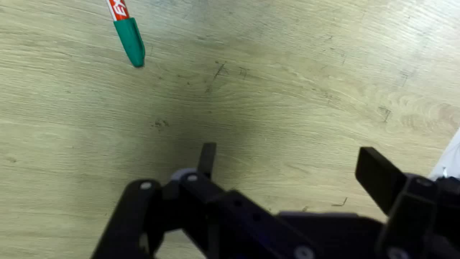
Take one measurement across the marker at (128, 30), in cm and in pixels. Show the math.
True span ≈ 2.2 cm
Endpoints: (118, 35), (137, 27)
Span in the image = sqrt((137 - 118)^2 + (35 - 27)^2) = 21 px
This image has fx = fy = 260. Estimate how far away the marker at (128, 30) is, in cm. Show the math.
Distance = focal length * true span / span in the image = 260 * 2.2 / 21 = 27.2 cm
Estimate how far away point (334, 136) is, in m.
0.428
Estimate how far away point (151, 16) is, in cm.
29.9
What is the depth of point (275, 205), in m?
0.455
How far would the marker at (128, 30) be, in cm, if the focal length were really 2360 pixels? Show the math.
Distance = focal length * true span / span in the image = 2360 * 2.2 / 21 = 247.2 cm
